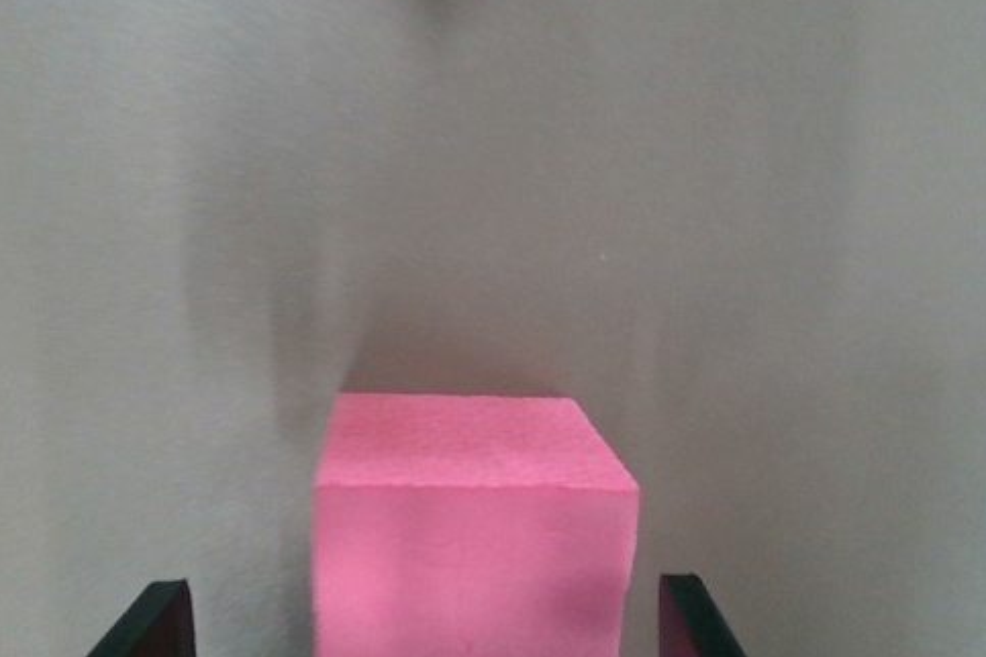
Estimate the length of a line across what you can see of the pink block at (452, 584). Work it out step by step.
Real size ≈ 5.6 cm
Edges: (313, 584), (627, 584)
Apparent size = 627 - 313 = 314 px
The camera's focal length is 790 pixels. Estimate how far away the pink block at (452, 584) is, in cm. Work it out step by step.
Distance = focal length × real size / apparent size = 790 × 5.6 / 314 = 14.1 cm
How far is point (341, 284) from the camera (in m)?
0.195
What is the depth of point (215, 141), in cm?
18.7
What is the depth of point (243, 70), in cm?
18.5
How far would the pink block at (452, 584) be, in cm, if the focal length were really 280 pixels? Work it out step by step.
Distance = focal length × real size / apparent size = 280 × 5.6 / 314 = 5.0 cm
